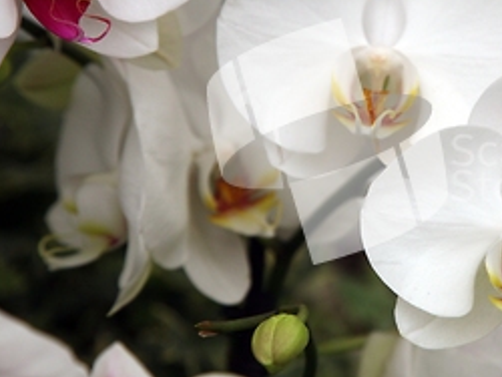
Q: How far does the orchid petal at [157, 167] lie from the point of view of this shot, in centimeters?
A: Roughly 41.3 cm from the viewpoint.
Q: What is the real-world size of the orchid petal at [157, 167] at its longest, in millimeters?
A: Around 57 mm long.
